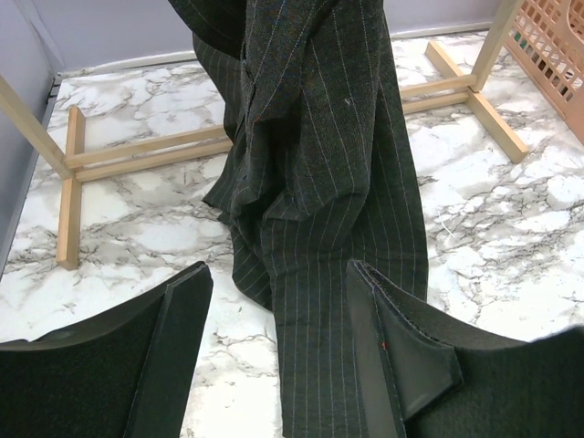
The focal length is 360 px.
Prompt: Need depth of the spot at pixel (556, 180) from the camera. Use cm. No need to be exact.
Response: 47 cm

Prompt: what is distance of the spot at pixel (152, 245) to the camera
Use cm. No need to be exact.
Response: 43 cm

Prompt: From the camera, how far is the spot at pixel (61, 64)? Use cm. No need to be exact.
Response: 64 cm

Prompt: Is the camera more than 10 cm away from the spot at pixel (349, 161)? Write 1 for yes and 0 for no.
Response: 1

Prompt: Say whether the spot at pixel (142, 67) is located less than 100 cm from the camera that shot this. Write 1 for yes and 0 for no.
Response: 1

